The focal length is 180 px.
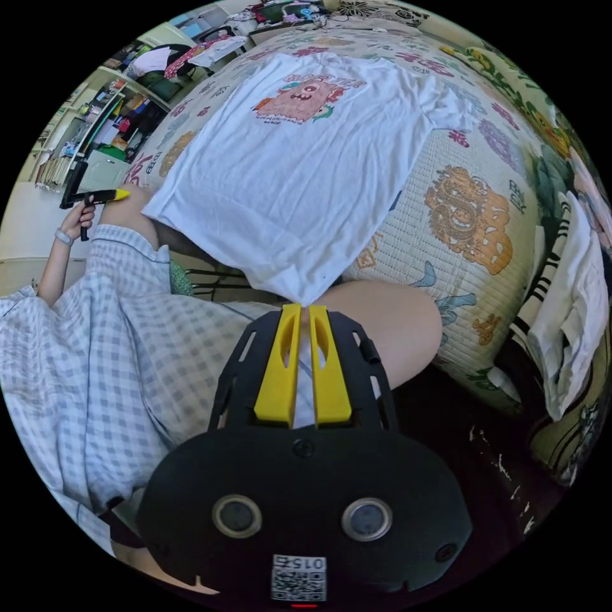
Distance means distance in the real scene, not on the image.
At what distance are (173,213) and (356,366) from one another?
0.478 m

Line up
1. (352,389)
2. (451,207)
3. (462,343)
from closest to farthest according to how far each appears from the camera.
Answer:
(352,389) → (451,207) → (462,343)

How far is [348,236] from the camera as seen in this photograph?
0.780 ft

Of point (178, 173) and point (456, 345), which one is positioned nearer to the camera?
point (456, 345)

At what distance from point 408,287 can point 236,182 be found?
1.130 ft

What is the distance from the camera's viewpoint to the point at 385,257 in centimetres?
23.4

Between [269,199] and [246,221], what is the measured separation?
0.056m

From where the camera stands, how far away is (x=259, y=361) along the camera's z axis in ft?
0.257

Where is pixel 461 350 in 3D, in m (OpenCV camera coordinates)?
(0.269, 0.068, 0.239)

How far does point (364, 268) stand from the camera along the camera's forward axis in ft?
0.805

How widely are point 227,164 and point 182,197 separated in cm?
14.3

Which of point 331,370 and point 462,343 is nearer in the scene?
point 331,370

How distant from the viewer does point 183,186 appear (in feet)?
0.979

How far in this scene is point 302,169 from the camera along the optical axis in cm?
23.6

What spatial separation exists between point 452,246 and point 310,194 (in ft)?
0.743

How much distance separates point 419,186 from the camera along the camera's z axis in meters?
0.201

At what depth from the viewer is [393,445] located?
0.141ft

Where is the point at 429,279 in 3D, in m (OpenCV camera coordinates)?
(0.175, -0.046, 0.221)

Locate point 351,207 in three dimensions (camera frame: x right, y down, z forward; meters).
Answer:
(0.064, -0.150, 0.230)

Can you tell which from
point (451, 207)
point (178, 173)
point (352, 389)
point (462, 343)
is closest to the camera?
point (352, 389)

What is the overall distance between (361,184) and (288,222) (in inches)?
4.98

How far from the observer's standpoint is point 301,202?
0.246 metres

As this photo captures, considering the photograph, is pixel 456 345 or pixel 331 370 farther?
pixel 456 345
